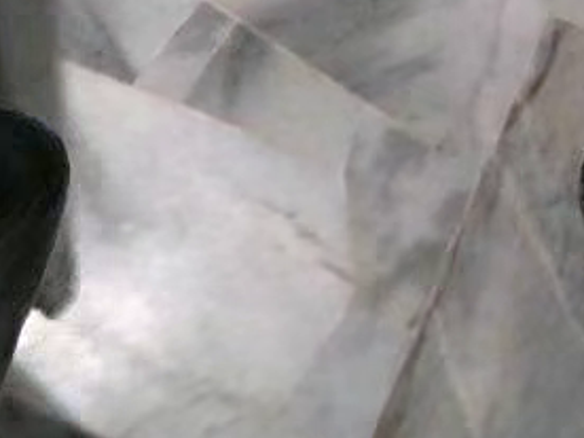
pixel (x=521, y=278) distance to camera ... 89 cm
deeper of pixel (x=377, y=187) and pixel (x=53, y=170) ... Pixel (x=377, y=187)
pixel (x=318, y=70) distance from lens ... 93 cm
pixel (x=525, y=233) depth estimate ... 91 cm
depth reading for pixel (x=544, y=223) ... 92 cm
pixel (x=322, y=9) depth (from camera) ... 96 cm
